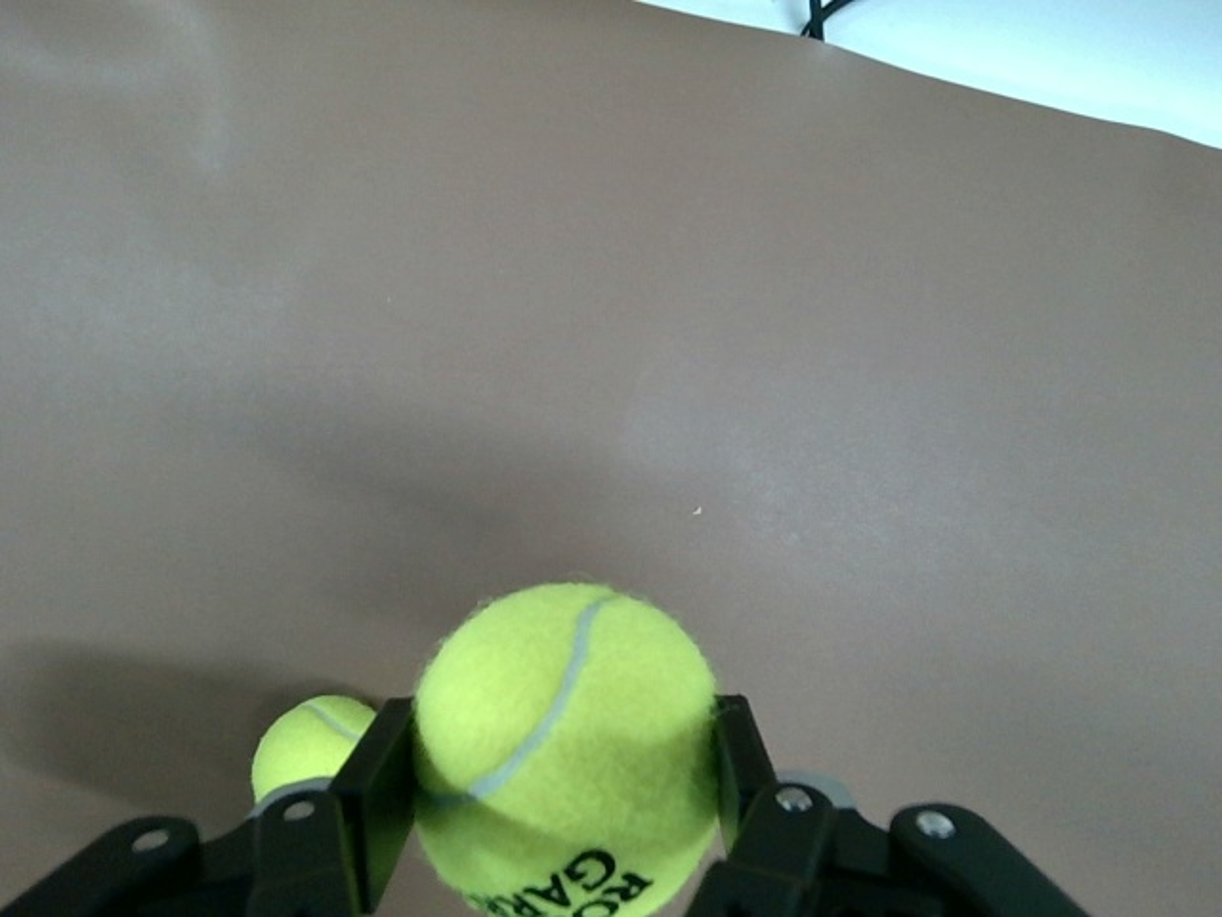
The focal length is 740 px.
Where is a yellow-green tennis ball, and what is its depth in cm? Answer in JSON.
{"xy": [566, 772], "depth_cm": 12.3}
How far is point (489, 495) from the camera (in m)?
0.410
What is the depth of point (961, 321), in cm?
39.5
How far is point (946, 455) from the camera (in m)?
0.394
